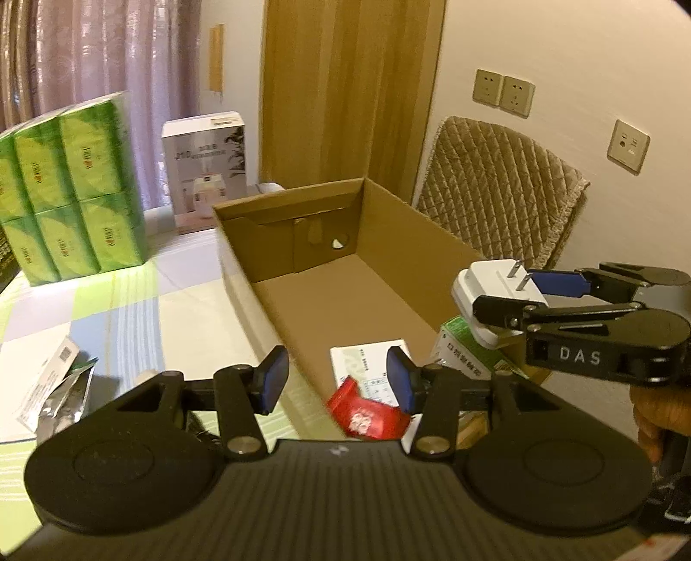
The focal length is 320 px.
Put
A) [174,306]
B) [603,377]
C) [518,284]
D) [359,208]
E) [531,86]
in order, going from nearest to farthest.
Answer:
[603,377], [518,284], [174,306], [359,208], [531,86]

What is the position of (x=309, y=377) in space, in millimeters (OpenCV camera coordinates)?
(-33, 108, 330)

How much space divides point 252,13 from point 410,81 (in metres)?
0.444

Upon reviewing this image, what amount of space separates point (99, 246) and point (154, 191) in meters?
1.039

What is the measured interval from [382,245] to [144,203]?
127.6 cm

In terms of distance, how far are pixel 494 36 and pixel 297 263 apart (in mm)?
735

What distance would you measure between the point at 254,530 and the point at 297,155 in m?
0.739

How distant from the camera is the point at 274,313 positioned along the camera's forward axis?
1.297 feet

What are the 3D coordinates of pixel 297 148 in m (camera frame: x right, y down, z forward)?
(-0.097, -0.288, 0.688)

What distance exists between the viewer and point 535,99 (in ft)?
1.815

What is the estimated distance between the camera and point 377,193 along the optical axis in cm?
41.5

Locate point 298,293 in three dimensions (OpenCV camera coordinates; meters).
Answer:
(-0.056, 0.024, 0.426)

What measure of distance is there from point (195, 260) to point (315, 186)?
0.735 feet

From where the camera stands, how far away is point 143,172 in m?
1.173

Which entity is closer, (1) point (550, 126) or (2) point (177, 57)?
(1) point (550, 126)

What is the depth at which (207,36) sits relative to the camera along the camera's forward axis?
825 millimetres

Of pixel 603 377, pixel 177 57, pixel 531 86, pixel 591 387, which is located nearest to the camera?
pixel 603 377

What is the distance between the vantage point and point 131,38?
80.8 centimetres

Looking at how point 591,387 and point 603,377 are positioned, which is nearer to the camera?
point 603,377

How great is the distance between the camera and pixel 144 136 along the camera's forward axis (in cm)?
109.0

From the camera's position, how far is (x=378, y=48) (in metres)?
0.627

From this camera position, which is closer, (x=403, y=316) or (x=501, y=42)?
(x=403, y=316)

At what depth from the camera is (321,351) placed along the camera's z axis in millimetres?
358
